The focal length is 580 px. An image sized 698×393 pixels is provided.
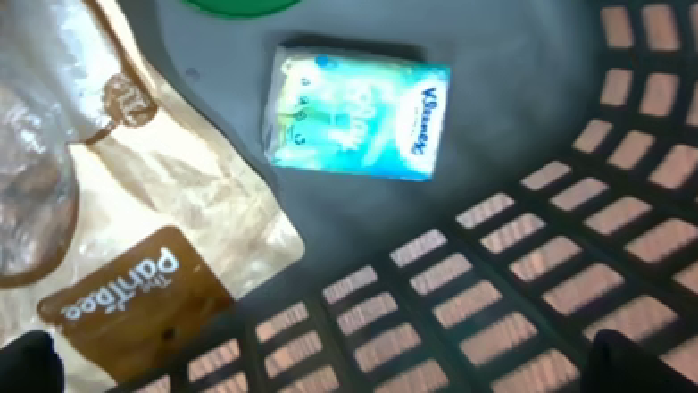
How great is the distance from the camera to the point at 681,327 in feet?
0.638

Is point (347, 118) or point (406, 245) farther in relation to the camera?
point (406, 245)

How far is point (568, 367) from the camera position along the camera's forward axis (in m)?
0.198

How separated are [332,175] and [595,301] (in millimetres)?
124

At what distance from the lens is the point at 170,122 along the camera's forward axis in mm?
238

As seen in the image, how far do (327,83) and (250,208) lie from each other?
0.068 meters

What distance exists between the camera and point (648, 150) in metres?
0.258

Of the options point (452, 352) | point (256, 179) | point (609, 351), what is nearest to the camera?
point (609, 351)

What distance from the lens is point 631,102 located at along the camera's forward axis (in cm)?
27.3

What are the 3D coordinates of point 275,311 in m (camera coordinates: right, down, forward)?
(-0.036, 0.055, 0.280)

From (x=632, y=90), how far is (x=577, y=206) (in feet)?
0.203

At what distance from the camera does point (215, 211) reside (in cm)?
25.2

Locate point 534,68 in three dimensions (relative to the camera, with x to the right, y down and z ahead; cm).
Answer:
(9.0, -6.3, 29.1)

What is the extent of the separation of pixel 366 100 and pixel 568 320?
11.2 centimetres

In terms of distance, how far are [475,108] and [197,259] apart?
5.99 inches

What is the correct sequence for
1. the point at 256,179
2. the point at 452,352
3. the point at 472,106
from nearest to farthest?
the point at 452,352, the point at 256,179, the point at 472,106

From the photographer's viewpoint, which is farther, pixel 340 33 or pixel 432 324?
pixel 340 33

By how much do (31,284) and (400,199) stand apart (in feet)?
0.571

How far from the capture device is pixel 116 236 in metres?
0.233

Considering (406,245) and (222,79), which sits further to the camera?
(406,245)

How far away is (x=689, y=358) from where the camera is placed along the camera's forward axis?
0.185m

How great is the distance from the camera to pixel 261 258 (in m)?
0.282

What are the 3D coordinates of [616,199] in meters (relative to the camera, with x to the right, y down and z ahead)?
(0.110, 0.001, 0.253)
